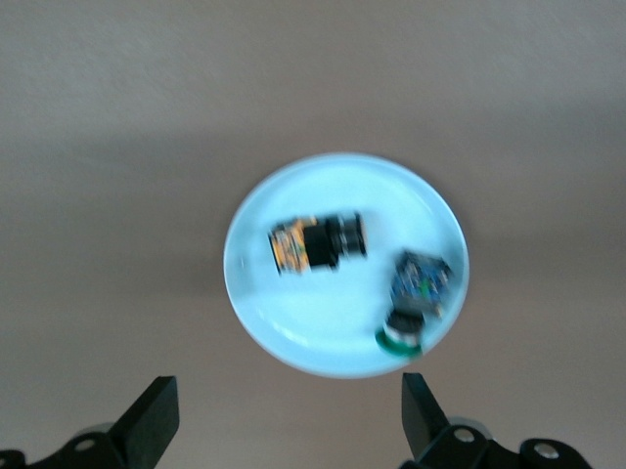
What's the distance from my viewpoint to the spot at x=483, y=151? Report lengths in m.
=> Looks like 0.268 metres.
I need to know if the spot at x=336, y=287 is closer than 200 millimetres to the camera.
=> No
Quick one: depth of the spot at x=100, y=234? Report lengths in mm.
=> The spot at x=100, y=234 sits about 311 millimetres away.
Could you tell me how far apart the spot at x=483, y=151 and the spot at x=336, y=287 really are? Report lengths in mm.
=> Looks like 150 millimetres.
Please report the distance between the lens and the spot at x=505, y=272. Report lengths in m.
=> 0.298 metres, roughly.
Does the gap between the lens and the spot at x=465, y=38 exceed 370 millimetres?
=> No
